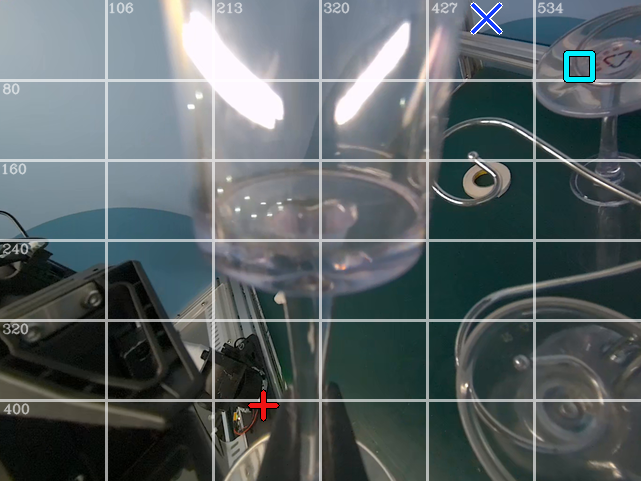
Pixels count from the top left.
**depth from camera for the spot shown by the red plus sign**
57.8 centimeters

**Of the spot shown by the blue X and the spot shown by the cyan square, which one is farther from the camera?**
The spot shown by the blue X

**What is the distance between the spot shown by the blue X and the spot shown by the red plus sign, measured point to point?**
84.2 centimeters

